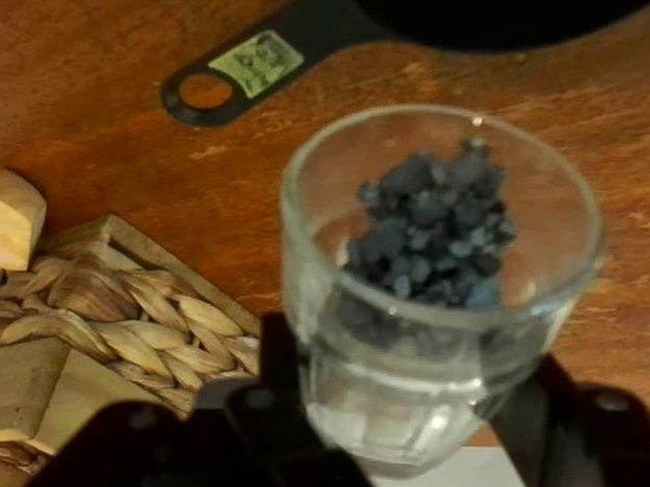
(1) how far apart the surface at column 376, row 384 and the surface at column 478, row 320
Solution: 23 mm.
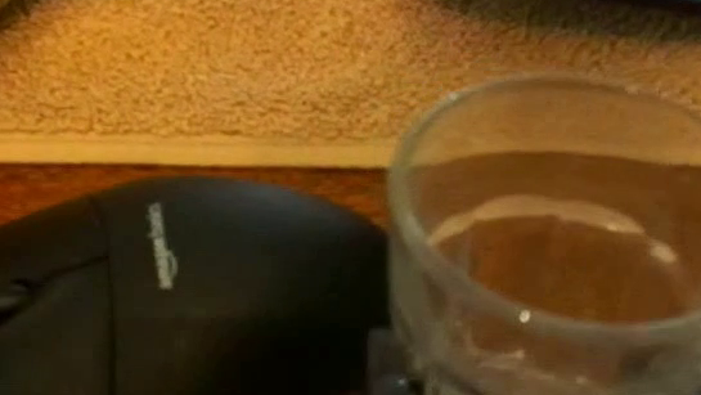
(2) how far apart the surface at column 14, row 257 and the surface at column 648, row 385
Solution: 130 mm.
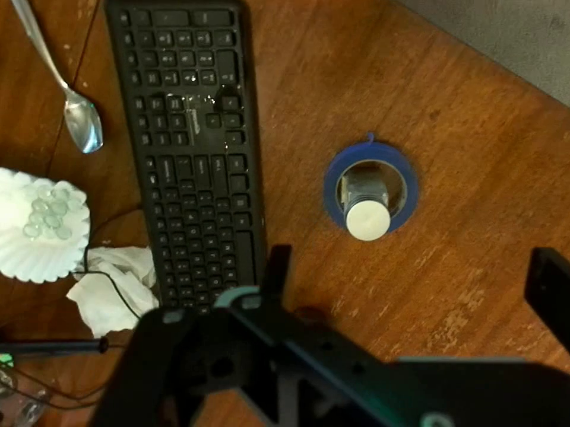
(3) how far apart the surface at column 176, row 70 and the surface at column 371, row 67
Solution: 202 mm.
